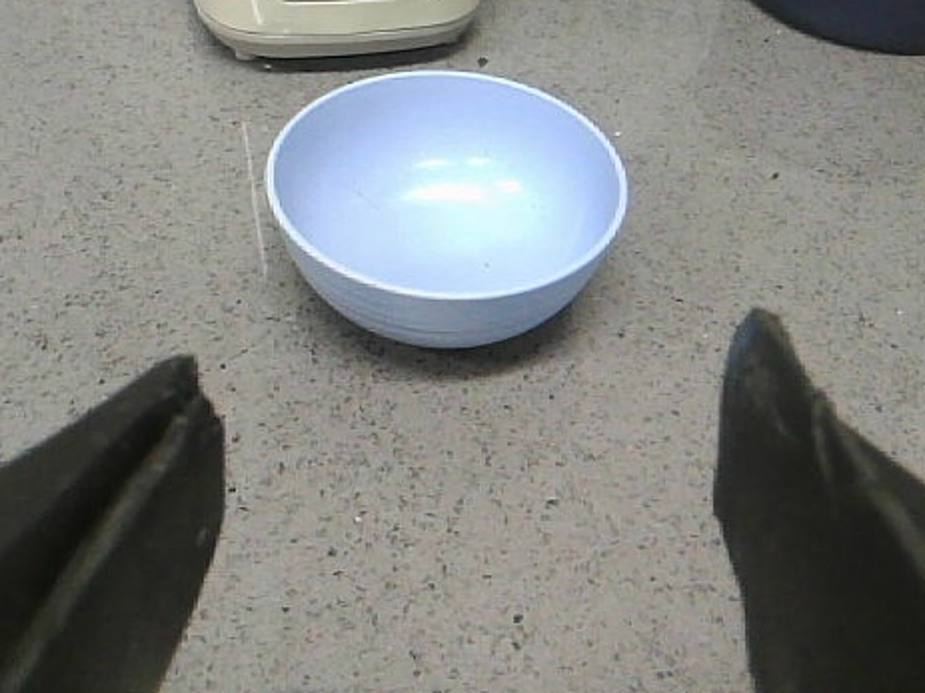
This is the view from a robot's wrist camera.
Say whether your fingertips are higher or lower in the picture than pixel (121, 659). higher
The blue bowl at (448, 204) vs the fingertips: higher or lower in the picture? higher
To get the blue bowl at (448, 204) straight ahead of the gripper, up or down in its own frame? down
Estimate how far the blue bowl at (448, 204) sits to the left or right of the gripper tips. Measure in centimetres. 1.4 cm to the left
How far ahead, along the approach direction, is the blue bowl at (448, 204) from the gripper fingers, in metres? 0.294 m
